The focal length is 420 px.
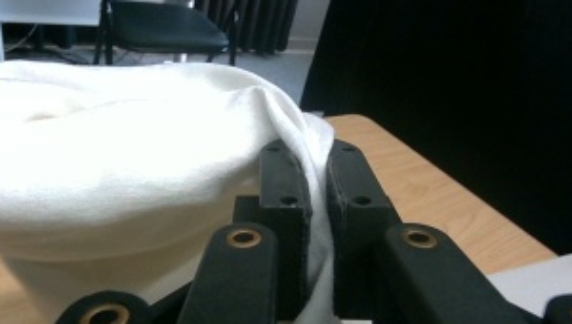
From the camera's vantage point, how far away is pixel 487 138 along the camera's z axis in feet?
4.11

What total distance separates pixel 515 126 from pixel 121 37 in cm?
116.5

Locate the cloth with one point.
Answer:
(103,151)

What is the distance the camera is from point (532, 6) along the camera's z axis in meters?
1.12

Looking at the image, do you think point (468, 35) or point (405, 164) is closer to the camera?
point (405, 164)

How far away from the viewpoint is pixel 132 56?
2134 mm

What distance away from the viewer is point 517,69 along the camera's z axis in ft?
3.84

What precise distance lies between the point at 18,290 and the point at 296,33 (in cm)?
270.3

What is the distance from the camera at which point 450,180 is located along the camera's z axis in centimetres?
58.4

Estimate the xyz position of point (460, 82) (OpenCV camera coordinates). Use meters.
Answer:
(0.540, -0.246, 1.304)

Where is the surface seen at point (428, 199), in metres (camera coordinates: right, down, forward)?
(0.178, 0.047, 0.527)

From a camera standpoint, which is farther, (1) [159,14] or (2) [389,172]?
(1) [159,14]

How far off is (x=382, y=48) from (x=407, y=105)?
0.714 ft

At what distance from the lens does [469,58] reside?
1.27m

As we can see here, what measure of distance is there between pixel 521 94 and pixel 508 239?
81.7 centimetres

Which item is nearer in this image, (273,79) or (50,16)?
(50,16)

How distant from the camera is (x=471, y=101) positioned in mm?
1280

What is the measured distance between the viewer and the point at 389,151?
2.006ft
